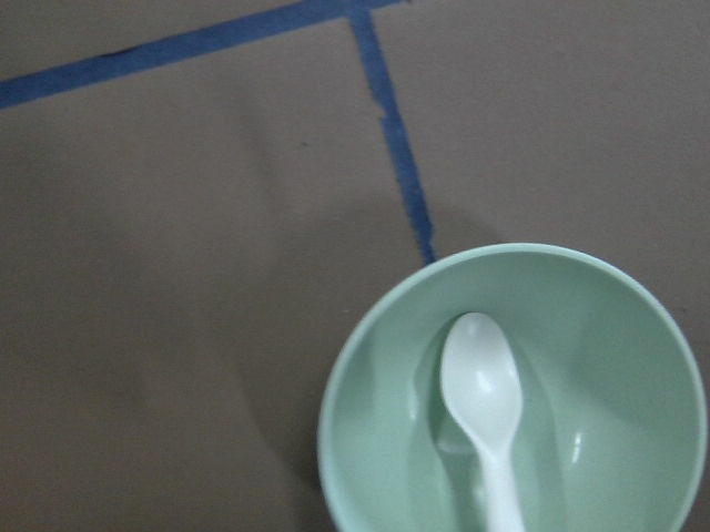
What's the z-distance of the point at (20, 274) from the camera? Measure in m.
Answer:
The camera is 0.204 metres from the point at (20, 274).
How far does the point at (326, 371) lie from the point of view of this shot? Measure in m.
Answer:
Estimated at 0.222 metres.
For this image, determine the depth of the point at (29, 464). Measure in m.
Answer:
Around 0.210 metres.
how far is it the point at (29, 464) to the point at (326, 371)
Measure in m.
Answer:
roughly 0.127 metres
Taking depth into account, what's the distance between the point at (20, 274) and the point at (304, 181)? Measure in m.
Answer:
Roughly 0.119 metres in a straight line.
